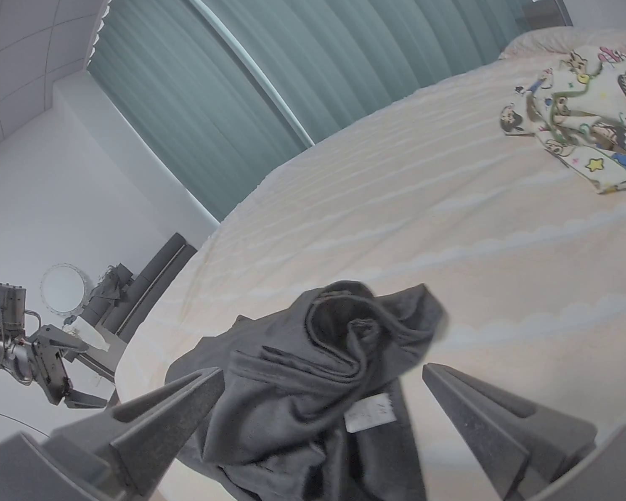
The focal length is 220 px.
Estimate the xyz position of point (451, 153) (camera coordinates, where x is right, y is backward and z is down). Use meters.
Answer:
(0.218, -0.293, -0.156)

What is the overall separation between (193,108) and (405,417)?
7.353ft

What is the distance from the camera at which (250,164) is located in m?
1.84

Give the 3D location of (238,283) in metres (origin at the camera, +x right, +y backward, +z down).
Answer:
(-0.144, -0.406, 0.063)

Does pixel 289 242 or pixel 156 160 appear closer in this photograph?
pixel 289 242

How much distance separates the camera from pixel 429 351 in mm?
131

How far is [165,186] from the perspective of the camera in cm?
209.9

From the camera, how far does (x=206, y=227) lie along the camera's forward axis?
95.51 inches

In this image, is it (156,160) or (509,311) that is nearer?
(509,311)

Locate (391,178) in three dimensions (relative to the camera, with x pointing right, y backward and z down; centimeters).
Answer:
(13.3, -34.9, -12.3)

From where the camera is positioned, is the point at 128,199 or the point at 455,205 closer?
the point at 455,205

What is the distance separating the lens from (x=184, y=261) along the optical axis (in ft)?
6.80

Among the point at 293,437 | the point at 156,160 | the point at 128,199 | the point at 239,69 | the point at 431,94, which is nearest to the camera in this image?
the point at 293,437

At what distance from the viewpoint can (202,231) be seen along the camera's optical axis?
238.1 cm

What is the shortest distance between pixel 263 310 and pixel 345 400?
0.636ft

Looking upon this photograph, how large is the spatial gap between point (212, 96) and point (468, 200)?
1.97 meters

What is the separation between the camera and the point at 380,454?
0.09m

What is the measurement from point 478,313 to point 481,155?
245 millimetres

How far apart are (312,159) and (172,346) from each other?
84.0 centimetres

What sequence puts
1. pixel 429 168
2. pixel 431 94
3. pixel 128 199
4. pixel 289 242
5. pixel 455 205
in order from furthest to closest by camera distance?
1. pixel 128 199
2. pixel 431 94
3. pixel 289 242
4. pixel 429 168
5. pixel 455 205

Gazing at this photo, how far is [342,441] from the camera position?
0.337 ft

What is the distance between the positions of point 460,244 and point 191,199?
2696 millimetres

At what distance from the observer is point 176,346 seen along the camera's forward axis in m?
0.37
